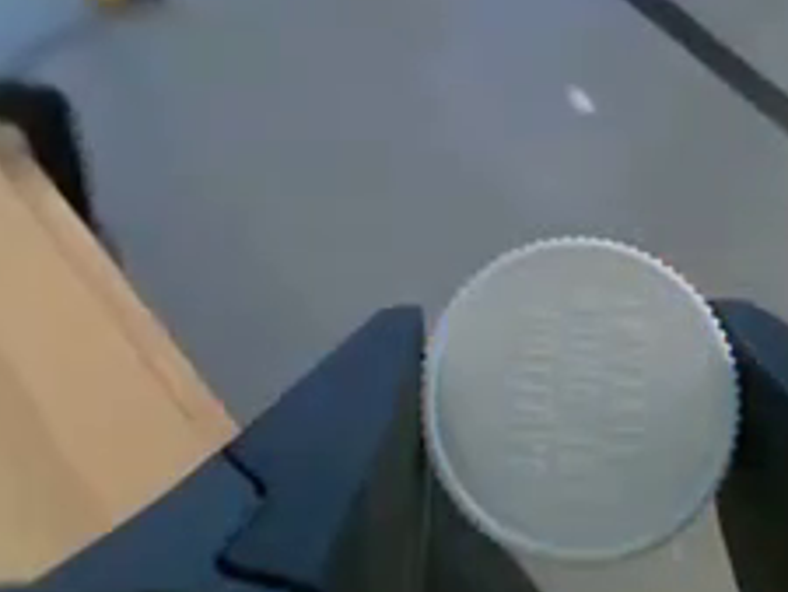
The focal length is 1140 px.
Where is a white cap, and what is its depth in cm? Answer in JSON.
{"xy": [576, 359], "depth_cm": 9.3}
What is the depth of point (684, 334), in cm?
9.4
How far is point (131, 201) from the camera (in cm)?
162.7
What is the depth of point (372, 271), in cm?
161.4
